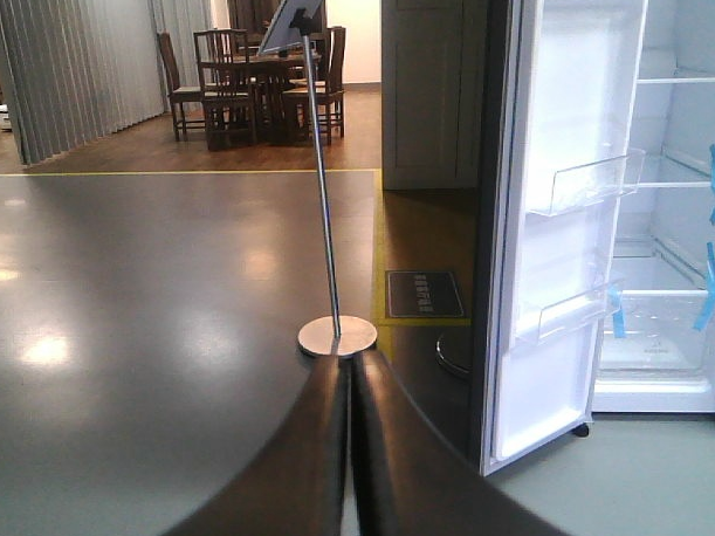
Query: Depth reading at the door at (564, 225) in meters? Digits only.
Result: 1.17
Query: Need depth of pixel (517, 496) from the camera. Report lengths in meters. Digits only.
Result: 1.31
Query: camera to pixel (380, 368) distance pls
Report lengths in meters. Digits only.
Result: 0.11
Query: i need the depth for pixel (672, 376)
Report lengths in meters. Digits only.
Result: 1.55
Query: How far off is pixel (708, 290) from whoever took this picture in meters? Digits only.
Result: 1.47
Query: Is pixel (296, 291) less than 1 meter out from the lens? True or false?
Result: false
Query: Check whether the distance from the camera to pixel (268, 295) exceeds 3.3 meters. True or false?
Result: false
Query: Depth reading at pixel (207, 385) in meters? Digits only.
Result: 1.76
